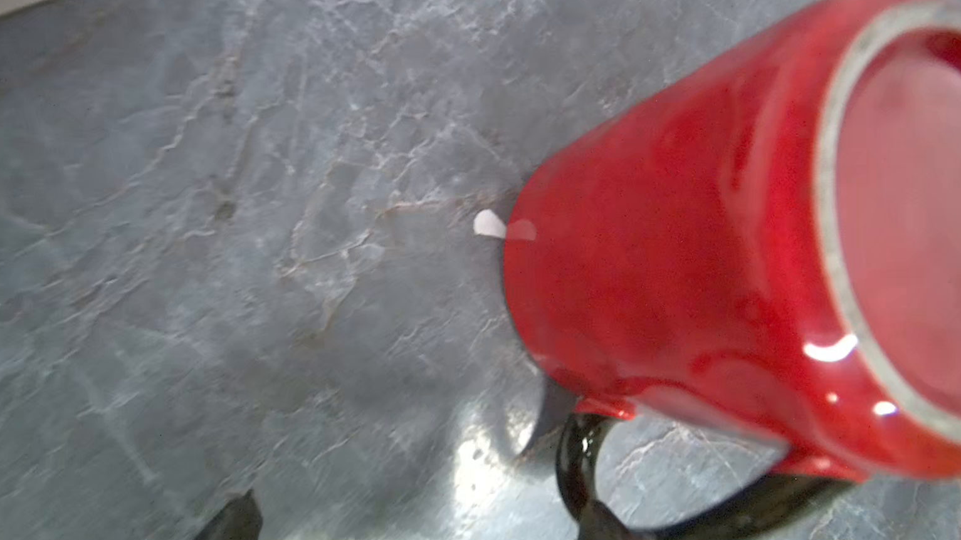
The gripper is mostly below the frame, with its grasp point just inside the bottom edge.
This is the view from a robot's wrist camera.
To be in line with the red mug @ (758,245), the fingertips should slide 5.3cm to the right.
